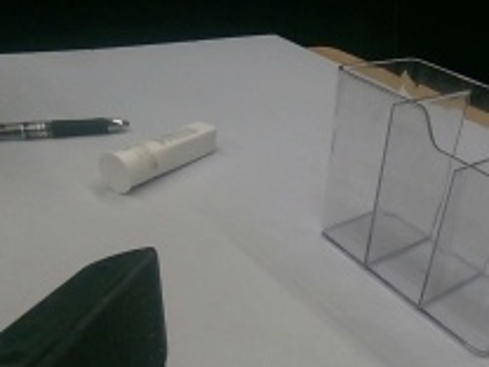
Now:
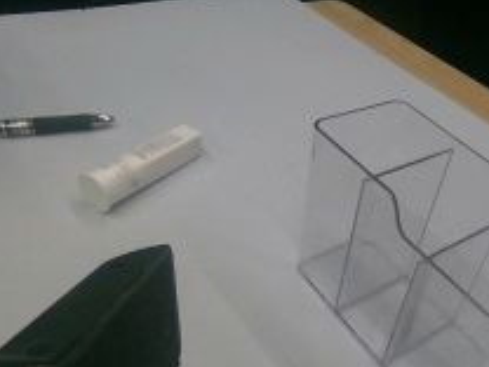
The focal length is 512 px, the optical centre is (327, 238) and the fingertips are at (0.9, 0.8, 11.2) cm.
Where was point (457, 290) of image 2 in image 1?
out of view
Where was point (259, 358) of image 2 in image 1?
[293, 308]
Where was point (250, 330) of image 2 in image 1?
[281, 286]
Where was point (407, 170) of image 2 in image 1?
[434, 101]
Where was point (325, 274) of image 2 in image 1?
[351, 237]
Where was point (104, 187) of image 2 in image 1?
[126, 164]
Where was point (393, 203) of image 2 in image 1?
[426, 118]
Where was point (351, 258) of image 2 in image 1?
[375, 223]
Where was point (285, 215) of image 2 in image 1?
[303, 196]
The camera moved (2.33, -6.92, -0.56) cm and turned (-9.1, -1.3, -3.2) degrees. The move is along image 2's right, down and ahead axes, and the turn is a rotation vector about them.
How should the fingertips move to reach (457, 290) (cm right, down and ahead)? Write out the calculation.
Match in image 1: out of view, so can't triangulate
Depth by eye ~ 19.9 cm
Right of the camera = (x - centre x) * depth / focal length = (457 - 327) * 19.9 / 512 = 5.1 cm
Down from the camera = (y - centre y) * depth / focal length = (290 - 238) * 19.9 / 512 = 2.0 cm
From the fingertips = (right, down, depth) - fingertips = (5.1, 2.0, 19.9) - (0.9, 0.8, 11.2) = (4.2, 1.2, 8.7) cm
Between the fingers? no
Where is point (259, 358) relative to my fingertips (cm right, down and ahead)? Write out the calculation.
Match in image 1: (293, 308)
Lens distortion: small
Without the rotation = (293, 308) rotated by (9.1, 1.3, 3.2) degrees = (303, 225)
Parallax in y = 225 - 358 = -133 px
Pixels from centre = 225 - 238 = -13 px
Depth = (focal length * move down - pixels from centre * move ahead) / parallax = (512 * (-6.92) - (-13) * (-0.56)) / (-133) = (-3543.04 - 7.28) / (-133) = -3550.32 / (-133) = 26.7 cm
Right of the camera = (x - centre x) * depth / focal length = (259 - 327) * 26.7 / 512 = -3.5 cm
Down from the camera = (y - centre y) * depth / focal length = (358 - 238) * 26.7 / 512 = 6.3 cm
From the fingertips = (right, down, depth) - fingertips = (-3.5, 6.3, 26.7) - (0.9, 0.8, 11.2) = (-4.4, 5.5, 15.5) cm
Between the fingers? no
